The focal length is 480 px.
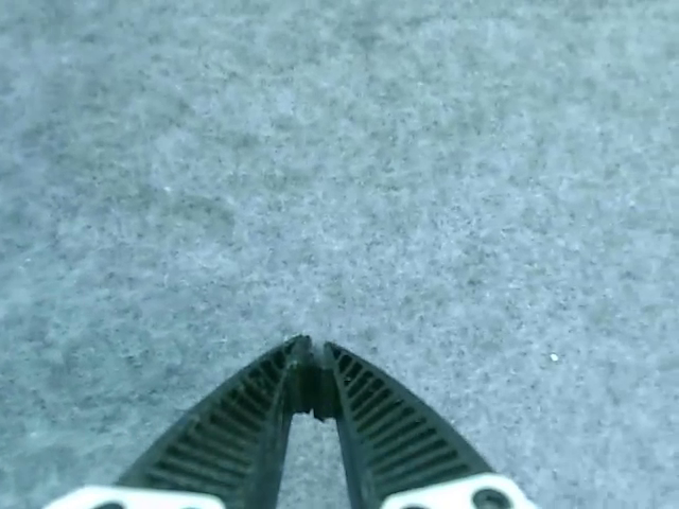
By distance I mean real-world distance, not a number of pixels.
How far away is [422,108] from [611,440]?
0.390ft

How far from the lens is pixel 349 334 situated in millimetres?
142

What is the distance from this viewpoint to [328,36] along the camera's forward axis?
0.162 metres

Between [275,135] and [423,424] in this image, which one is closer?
[423,424]

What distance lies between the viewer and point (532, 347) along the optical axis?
14.7 cm

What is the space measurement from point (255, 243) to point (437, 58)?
8.9cm

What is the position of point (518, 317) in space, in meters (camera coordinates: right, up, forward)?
(0.052, -0.019, 0.148)

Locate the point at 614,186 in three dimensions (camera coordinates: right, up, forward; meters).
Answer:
(0.088, 0.023, 0.161)

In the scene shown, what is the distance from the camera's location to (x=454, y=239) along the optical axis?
0.497ft

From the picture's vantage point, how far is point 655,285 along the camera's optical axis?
0.155 meters

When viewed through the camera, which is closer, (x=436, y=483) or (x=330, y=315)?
(x=436, y=483)

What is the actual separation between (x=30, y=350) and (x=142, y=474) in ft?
0.255

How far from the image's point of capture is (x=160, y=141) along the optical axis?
149 millimetres

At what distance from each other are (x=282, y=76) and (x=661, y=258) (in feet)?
0.452

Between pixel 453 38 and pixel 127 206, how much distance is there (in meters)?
0.121

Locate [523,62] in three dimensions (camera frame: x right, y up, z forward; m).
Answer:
(0.060, 0.067, 0.168)

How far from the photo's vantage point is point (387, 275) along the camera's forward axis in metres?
0.147

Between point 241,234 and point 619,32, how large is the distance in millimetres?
154

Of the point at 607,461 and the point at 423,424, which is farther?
the point at 607,461

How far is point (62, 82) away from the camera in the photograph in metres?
0.150

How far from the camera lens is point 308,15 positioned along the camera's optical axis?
0.163 metres
